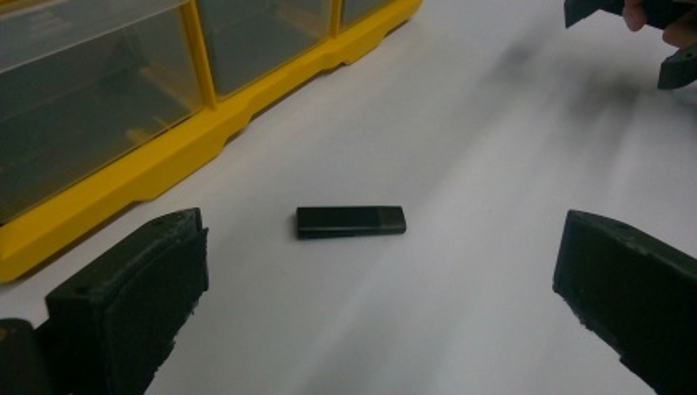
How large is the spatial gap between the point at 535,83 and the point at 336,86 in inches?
7.37

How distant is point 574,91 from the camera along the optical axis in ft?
1.071

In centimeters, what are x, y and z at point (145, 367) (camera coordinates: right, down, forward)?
(-3.7, 3.1, 6.5)

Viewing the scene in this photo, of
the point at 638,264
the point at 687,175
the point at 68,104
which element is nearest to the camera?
the point at 638,264

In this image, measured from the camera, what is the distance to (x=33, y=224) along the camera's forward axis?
155 mm

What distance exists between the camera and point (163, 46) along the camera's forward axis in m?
0.167

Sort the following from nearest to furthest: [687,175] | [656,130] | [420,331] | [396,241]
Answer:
1. [420,331]
2. [396,241]
3. [687,175]
4. [656,130]

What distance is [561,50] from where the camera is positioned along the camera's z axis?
36.9 cm

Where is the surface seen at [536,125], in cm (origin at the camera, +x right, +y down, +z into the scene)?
(15.3, -5.9, 29.0)

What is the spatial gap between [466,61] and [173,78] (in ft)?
0.863

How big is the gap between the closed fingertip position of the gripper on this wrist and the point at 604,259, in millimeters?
59

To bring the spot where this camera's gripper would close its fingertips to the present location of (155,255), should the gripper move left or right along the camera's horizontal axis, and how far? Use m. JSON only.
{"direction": "left", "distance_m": 0.046}

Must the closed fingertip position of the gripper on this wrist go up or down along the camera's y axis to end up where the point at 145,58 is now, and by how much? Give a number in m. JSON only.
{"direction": "up", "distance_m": 0.072}

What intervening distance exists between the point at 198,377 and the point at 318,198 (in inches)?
4.39

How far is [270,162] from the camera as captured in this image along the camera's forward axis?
232mm

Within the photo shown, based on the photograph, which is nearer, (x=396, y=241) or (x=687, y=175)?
(x=396, y=241)

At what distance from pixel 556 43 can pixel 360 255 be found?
342 mm

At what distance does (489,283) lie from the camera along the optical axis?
19.7 cm

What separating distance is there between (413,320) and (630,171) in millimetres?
216

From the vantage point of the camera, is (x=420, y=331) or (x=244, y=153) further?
(x=244, y=153)

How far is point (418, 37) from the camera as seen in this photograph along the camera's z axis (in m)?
0.354

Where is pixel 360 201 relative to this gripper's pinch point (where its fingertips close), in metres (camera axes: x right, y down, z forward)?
(-0.002, -0.005, 0.107)

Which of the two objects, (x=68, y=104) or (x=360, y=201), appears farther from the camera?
(x=360, y=201)

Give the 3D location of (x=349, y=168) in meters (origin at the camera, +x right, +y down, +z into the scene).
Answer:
(0.000, -0.019, 0.237)

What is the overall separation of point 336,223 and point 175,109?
10.8 centimetres

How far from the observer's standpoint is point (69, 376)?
0.055 metres

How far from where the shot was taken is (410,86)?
0.995 feet
